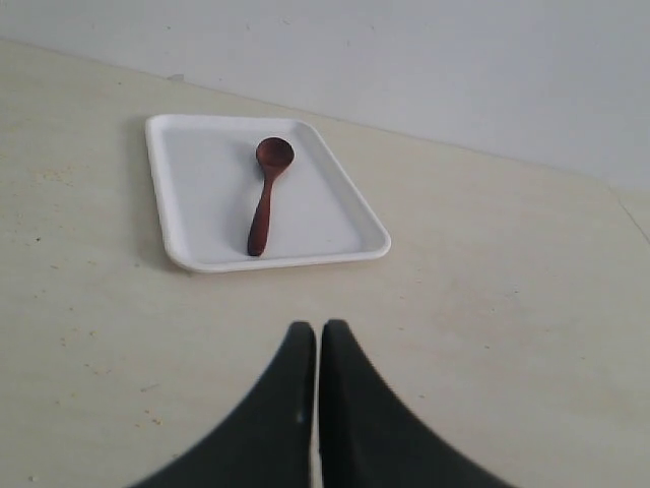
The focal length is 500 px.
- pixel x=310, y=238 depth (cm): 44.5
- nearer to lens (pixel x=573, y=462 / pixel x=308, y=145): pixel x=573, y=462
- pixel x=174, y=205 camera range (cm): 43.9
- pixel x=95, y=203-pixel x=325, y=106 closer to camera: pixel x=95, y=203
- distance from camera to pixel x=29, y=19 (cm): 64.2
